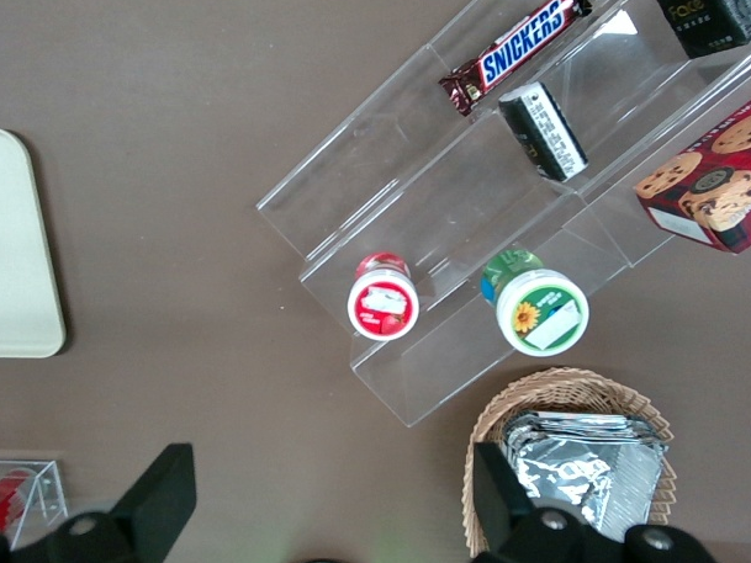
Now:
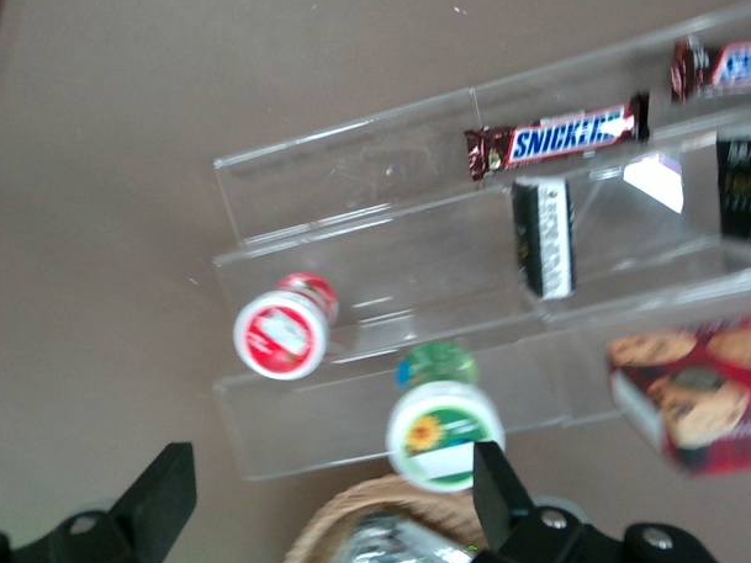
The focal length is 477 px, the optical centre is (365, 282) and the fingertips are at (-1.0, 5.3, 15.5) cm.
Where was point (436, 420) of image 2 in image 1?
[530, 303]
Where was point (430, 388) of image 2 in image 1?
[513, 284]
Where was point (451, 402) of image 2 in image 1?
[534, 285]
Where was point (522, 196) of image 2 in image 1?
[511, 110]
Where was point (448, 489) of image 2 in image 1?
[564, 349]
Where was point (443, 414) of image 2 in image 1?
[532, 296]
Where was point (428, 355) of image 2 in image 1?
[499, 264]
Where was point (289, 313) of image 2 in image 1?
[381, 285]
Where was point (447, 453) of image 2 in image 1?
[550, 322]
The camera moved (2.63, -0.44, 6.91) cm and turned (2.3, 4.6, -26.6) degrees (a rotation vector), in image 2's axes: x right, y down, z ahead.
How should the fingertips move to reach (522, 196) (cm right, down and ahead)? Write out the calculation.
Match in image 1: (511, 110)
Lens distortion: small
With the camera's turn undone = (511, 110) rotated by (-2.3, -4.6, 26.6) degrees = (525, 206)
Shift in y = 206 − 196 = 10 px
Pixels from centre = 206 − 282 = -76 px
Depth = (focal length × move down − pixels from centre × move ahead) / shift = (477 × (-0.44) − (-76) × 6.91) / 10 = (-209.88 − (-525.16)) / 10 = 315.28 / 10 = 31.5 cm
Right of the camera = (x − centre x) × depth / focal length = (522 − 365) × 31.5 / 477 = 10.4 cm
Down from the camera = (y − centre y) × depth / focal length = (196 − 282) × 31.5 / 477 = -5.7 cm
From the fingertips = (right, down, depth) − fingertips = (10.4, -5.7, 31.5) − (-1.0, 5.3, 15.5) = (11.4, -11.0, 16.0) cm
Is that point where the fingertips would close? no
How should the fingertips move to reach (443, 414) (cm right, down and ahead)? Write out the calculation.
Match in image 1: (532, 296)
Lens distortion: small
With the camera's turn undone = (532, 296) rotated by (-2.3, -4.6, 26.6) degrees = (465, 377)
Shift in y = 377 − 414 = -37 px
Pixels from centre = 377 − 282 = 95 px
Depth = (focal length × move down − pixels from centre × move ahead) / shift = (477 × (-0.44) − 95 × 6.91) / (-37) = (-209.88 − 656.45) / (-37) = -866.33 / (-37) = 23.4 cm
Right of the camera = (x − centre x) × depth / focal length = (443 − 365) × 23.4 / 477 = 3.8 cm
Down from the camera = (y − centre y) × depth / focal length = (414 − 282) × 23.4 / 477 = 6.5 cm
From the fingertips = (right, down, depth) − fingertips = (3.8, 6.5, 23.4) − (-1.0, 5.3, 15.5) = (4.8, 1.2, 7.9) cm
Is that point where the fingertips would close? no
